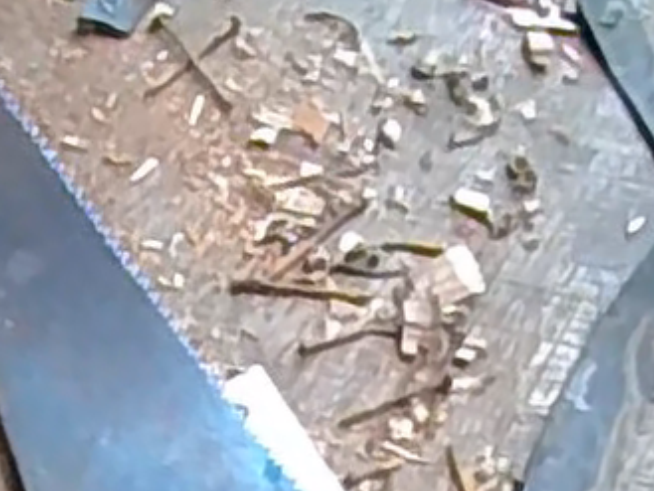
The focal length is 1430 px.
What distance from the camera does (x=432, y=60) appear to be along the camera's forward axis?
0.676 m

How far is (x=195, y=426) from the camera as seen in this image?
0.561 metres

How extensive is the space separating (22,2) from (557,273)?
28.0 centimetres

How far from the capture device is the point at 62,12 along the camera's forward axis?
0.672 m

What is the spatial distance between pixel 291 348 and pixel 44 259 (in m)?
0.111

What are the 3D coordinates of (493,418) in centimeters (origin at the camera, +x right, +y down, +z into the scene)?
(6.9, 7.2, 60.0)

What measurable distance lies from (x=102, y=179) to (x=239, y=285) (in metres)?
0.080

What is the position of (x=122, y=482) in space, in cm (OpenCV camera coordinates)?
(-8.0, 9.2, 55.1)

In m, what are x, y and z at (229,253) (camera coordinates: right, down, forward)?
(-0.043, 0.003, 0.622)

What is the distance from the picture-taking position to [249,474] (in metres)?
0.551

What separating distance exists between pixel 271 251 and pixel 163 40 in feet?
0.395

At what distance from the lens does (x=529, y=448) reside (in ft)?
1.950

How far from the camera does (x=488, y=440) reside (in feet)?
1.951

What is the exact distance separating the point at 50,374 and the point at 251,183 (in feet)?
0.426

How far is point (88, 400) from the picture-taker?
1.863ft

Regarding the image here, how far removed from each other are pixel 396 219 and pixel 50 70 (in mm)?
175

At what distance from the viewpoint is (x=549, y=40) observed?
686 millimetres

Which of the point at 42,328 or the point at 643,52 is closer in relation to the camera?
the point at 42,328

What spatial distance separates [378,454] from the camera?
1.930ft

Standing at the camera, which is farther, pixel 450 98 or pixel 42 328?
pixel 450 98
